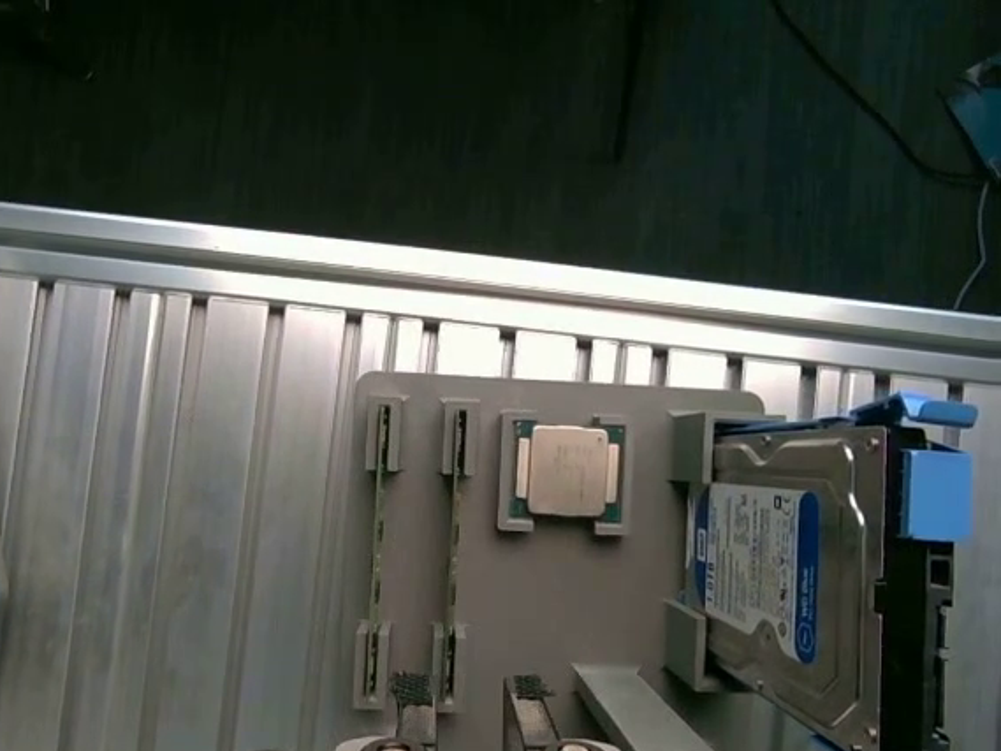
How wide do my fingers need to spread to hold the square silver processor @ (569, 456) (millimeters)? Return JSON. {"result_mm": 37}
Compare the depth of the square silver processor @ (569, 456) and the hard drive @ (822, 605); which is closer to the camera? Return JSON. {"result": "hard drive"}
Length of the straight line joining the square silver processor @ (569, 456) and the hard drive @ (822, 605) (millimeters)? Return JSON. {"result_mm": 132}
